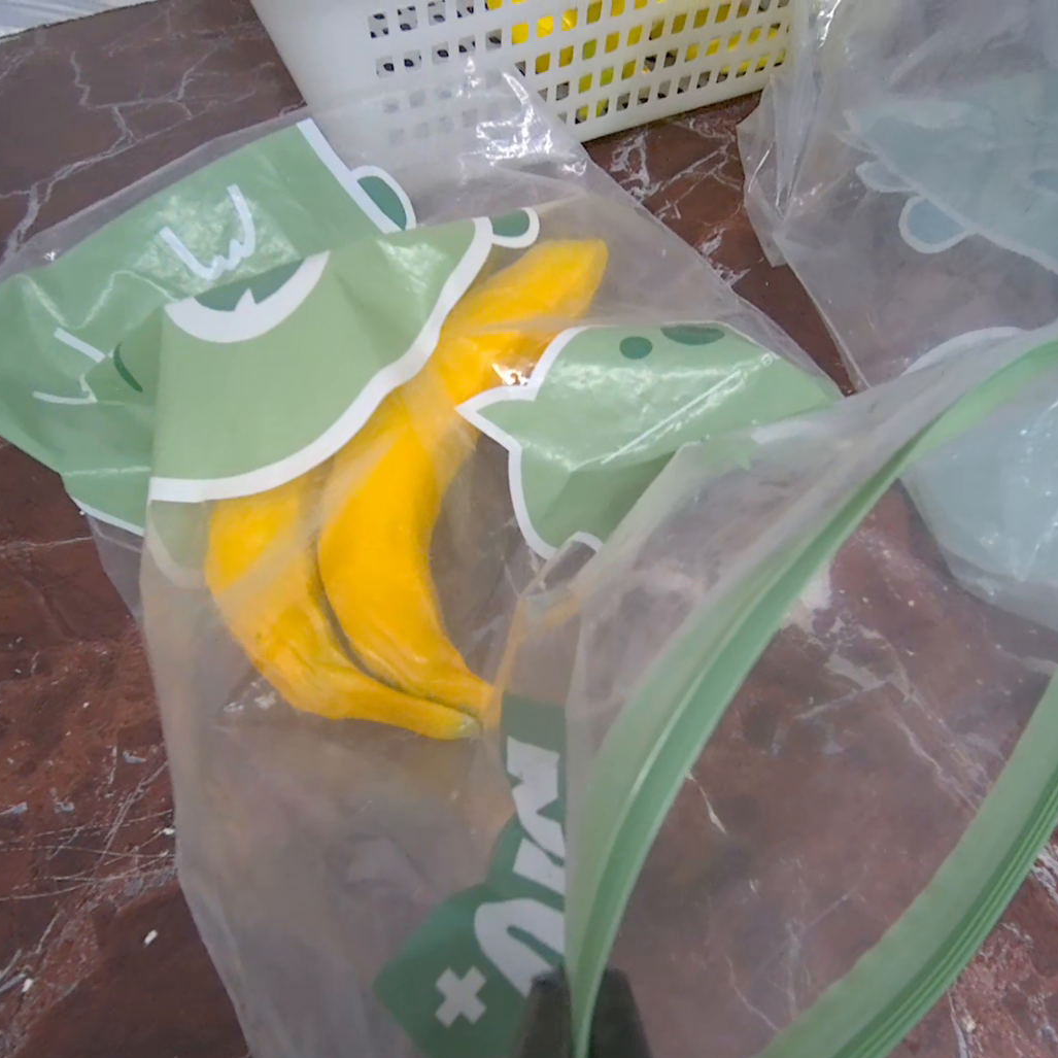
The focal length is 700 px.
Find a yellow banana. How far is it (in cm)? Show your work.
Position in the image: (397, 466)
Edges: (388, 681), (491, 276)
Size in pixels = √((491 − 388)² + (681 − 276)²) = 418 px
True size ≈ 11.7 cm
Distance = focal length × true size ÷ size in pixels = 700 × 11.7 ÷ 418 = 19.6 cm
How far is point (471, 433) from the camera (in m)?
0.20
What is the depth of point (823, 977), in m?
0.18
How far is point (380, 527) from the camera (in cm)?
18.4
